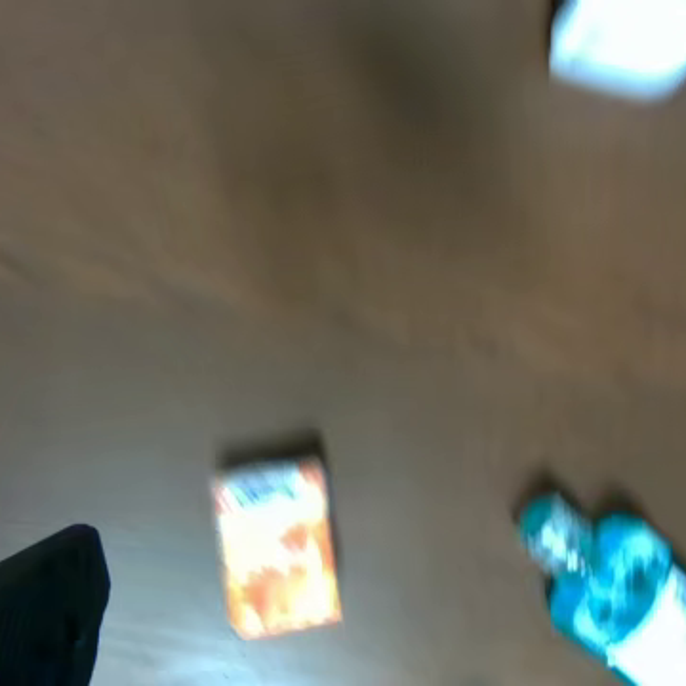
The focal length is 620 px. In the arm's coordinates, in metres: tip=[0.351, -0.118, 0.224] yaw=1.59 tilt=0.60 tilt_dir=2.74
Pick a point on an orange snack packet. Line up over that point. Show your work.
Orange snack packet: at (273, 498)
Going straight down, the gripper lands at: (277, 446)
Error right in the image ≈ -0.003 m
Error up in the image ≈ -0.022 m
Image right, in the arm's axes = (cos(yaw), sin(yaw)) = (cos(1.59), sin(1.59)) = (-0.019, 1.000)
Image up, in the arm's axes = (-sin(yaw), cos(yaw)) = (-1.000, -0.019)
Move = error right * image right + error up * image up = -0.003 * (-0.019, 1.000) + (-0.022) * (-1.000, -0.019) = (0.022, -0.003) m
Goal = tip + move = (0.351, -0.118) + (0.022, -0.003) = (0.373, -0.121) m
Distance to move = sqrt(0.022^2 + (-0.003)^2) = 0.022 m
Lined up before moving (within 0.02 m)? 0.022 >= 0.02, so no
